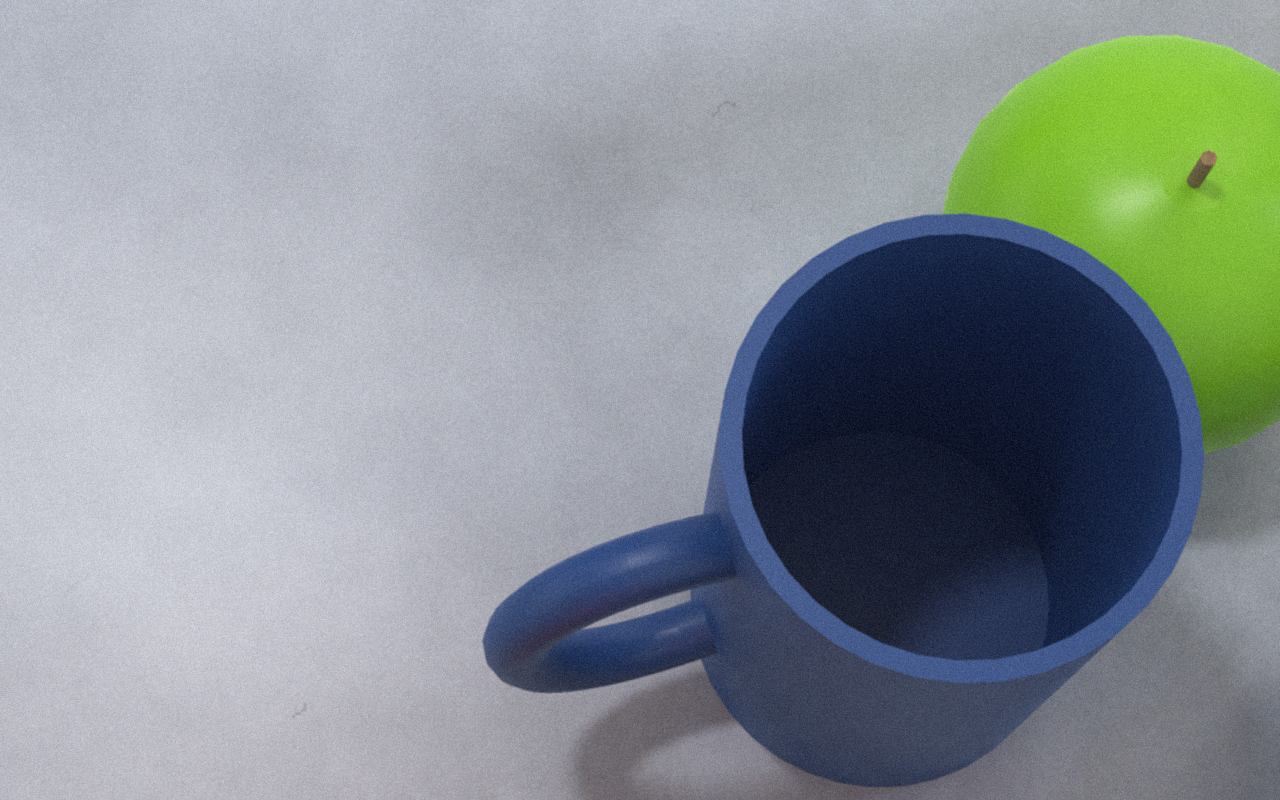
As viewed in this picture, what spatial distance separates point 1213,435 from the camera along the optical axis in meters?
0.429

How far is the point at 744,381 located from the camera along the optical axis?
355 mm

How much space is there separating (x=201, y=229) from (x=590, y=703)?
0.370 feet

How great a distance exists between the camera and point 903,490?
0.462 meters

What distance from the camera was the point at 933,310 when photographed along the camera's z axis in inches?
15.57

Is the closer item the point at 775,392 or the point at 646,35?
the point at 775,392

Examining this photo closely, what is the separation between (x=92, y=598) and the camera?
459 mm

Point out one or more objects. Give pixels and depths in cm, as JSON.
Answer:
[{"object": "mug", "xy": [905, 503], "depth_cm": 46.2}]

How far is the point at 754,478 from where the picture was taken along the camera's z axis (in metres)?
0.459

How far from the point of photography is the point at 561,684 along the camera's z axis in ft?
1.361

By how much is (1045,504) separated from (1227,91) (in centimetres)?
7.6

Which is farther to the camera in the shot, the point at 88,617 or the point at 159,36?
the point at 159,36

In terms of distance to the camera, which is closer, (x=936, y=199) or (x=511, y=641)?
(x=511, y=641)

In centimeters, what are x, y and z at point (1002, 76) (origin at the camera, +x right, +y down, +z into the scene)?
(6.8, -6.1, 48.8)

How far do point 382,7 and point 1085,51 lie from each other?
13.5 cm

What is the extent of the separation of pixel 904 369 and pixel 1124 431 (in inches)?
2.02

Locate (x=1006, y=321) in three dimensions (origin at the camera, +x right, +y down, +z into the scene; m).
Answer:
(0.055, -0.012, 0.392)

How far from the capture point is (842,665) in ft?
1.168
